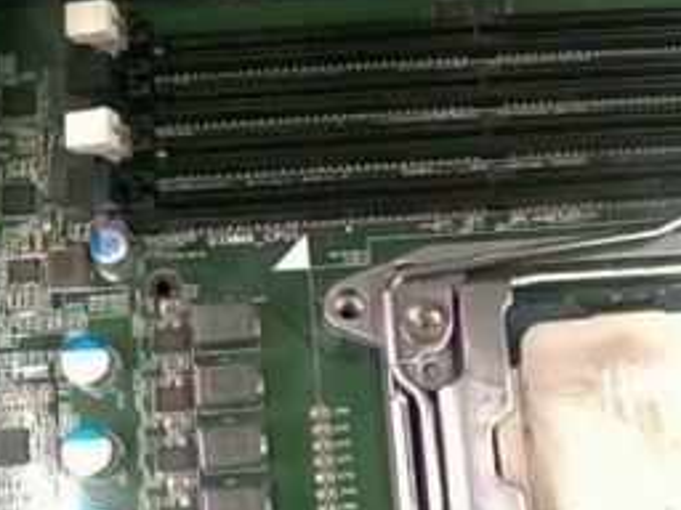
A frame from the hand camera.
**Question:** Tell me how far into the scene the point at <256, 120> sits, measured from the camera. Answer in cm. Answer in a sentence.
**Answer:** From where the picture was taken, the point at <256, 120> is about 19.7 cm away.

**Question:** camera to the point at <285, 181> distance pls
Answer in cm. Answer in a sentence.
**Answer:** The photo places the point at <285, 181> at a depth of 19.4 cm.

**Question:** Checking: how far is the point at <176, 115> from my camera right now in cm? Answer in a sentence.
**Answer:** The point at <176, 115> appears at a camera distance of 19.4 cm.

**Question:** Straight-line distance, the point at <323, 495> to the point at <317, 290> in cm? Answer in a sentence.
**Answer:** Measured point to point, the point at <323, 495> and the point at <317, 290> are 3.6 cm apart.

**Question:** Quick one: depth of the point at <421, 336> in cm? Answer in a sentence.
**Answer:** The camera sees the point at <421, 336> at a depth of 18.3 cm.

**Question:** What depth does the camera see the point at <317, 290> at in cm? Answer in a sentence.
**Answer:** Along the camera's viewing axis, the point at <317, 290> is 19.0 cm out.

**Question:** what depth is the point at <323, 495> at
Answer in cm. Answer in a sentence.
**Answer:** As far as I can tell, the point at <323, 495> is 18.0 cm from the camera.

